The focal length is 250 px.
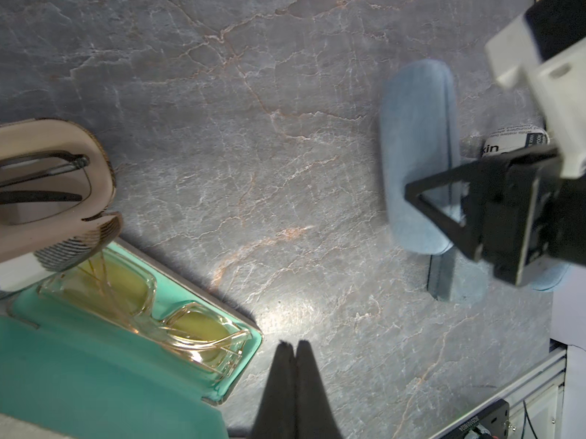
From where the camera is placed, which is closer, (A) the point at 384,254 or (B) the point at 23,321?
(B) the point at 23,321

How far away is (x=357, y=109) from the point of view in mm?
251

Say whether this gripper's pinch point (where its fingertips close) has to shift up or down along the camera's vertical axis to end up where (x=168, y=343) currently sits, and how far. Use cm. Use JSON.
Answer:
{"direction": "down", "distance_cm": 3.9}

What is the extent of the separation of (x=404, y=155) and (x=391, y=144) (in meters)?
0.015

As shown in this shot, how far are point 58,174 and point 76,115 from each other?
0.044 m

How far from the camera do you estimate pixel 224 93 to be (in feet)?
0.647

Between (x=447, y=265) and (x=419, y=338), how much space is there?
0.327 ft

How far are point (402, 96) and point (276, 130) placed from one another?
11.0 centimetres

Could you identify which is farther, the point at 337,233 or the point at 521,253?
the point at 337,233

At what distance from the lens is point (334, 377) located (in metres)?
0.272

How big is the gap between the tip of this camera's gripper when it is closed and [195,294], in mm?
124

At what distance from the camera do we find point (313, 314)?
0.252m

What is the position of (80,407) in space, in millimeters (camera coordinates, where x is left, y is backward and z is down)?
(107, -122, 89)

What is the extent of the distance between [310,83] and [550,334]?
0.619m

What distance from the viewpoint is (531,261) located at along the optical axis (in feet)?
0.438

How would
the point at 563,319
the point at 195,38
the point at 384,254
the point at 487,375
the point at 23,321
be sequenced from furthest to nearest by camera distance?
the point at 563,319, the point at 487,375, the point at 384,254, the point at 195,38, the point at 23,321

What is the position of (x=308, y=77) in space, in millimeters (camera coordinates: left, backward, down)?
(-14, -225, -122)

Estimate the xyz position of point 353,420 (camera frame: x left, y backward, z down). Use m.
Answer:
(-0.069, -0.289, 0.217)

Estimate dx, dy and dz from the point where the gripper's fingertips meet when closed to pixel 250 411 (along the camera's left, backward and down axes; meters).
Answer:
(0.038, -0.139, 0.121)

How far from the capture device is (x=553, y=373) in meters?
0.507

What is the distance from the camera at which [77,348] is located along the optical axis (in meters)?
0.152

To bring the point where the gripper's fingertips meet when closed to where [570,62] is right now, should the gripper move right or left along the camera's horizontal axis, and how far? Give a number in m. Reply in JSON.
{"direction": "right", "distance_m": 0.131}

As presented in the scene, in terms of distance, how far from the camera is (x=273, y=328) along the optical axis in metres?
0.236

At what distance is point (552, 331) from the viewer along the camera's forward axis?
52.0 cm

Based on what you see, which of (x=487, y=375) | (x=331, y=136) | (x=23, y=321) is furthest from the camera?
(x=487, y=375)

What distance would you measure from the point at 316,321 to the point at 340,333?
3.6 centimetres

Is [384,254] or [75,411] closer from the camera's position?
[75,411]
